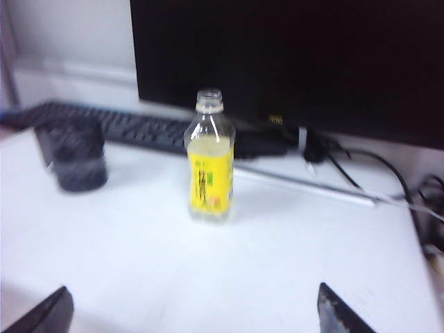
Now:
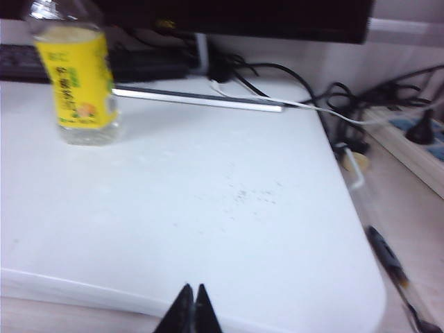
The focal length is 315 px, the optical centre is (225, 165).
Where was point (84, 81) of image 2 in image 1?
[216, 181]
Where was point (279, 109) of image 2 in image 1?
[373, 203]
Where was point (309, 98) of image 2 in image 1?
[403, 193]
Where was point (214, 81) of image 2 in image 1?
[310, 163]
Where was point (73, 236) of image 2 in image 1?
[203, 313]
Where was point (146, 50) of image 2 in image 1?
[253, 132]
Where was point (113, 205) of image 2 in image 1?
[230, 288]
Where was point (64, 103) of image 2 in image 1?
[198, 194]
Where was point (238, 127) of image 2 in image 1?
[332, 219]
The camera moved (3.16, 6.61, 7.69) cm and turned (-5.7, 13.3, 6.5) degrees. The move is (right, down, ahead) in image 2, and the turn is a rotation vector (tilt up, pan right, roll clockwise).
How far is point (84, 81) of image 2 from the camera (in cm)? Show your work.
In image 1: (216, 181)
Lens distortion: small
Corrected for the turn = (216, 181) rotated by (5.7, -13.3, -6.5) degrees = (141, 155)
Disparity in y = 155 − 81 = 74 px
Pixels from centre = 155 − 165 = -10 px
Depth = (focal length × move down − pixels from centre × move ahead) ÷ disparity = (315 × 6.61 − (-10) × 7.69) ÷ 74 = (2082.15 − (-76.9)) ÷ 74 = 2159.05 ÷ 74 = 29.2 cm
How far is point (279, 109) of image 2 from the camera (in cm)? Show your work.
In image 1: (373, 203)
Lens distortion: small
Corrected for the turn = (373, 203) rotated by (5.7, -13.3, -6.5) degrees = (292, 158)
Disparity in y = 158 − 109 = 49 px
Pixels from centre = 158 − 165 = -7 px
Depth = (focal length × move down − pixels from centre × move ahead) ÷ disparity = (315 × 6.61 − (-7) × 7.69) ÷ 49 = (2082.15 − (-53.83)) ÷ 49 = 2135.98 ÷ 49 = 43.6 cm
